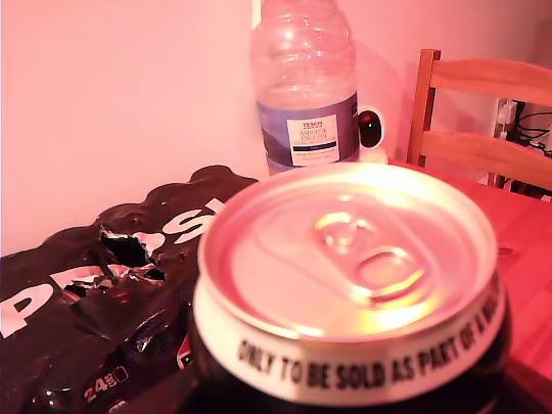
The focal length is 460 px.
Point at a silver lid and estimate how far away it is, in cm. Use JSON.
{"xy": [334, 253], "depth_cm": 8.3}
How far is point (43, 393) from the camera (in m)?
0.344
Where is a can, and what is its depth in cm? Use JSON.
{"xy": [351, 331], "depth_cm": 6.9}
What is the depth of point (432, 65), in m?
0.883
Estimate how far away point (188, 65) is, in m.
0.616
